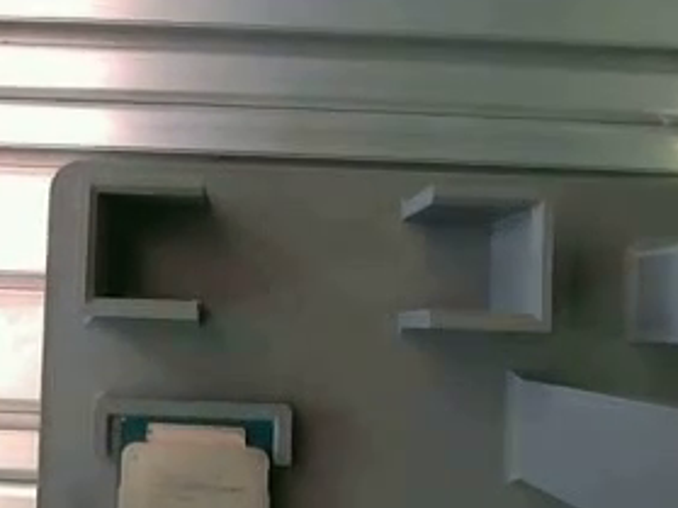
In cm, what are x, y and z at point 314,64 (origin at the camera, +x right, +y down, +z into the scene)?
(-0.8, -5.9, 30.7)

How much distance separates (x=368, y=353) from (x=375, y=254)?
0.099 ft

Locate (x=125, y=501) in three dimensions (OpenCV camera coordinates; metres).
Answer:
(-0.061, 0.071, 0.268)

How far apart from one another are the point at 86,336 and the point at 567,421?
0.138 meters

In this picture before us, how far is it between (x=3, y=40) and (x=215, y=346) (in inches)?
4.63

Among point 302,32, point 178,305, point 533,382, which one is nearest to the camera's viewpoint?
point 178,305

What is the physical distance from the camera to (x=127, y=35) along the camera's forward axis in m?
0.300

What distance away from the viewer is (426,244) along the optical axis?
30.0 cm

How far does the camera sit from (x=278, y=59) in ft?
1.002

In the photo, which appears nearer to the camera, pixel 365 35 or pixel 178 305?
pixel 178 305

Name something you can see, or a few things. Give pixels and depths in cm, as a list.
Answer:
- grey fixture (409, 421): 29.6 cm

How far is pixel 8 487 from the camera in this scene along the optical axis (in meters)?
0.285

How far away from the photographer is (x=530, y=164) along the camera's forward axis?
31.3 centimetres

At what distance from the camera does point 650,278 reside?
294 mm

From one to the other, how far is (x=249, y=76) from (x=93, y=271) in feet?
0.288

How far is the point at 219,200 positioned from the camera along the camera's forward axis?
29.3 centimetres

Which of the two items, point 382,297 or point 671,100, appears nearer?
point 382,297

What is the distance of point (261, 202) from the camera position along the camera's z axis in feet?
0.965
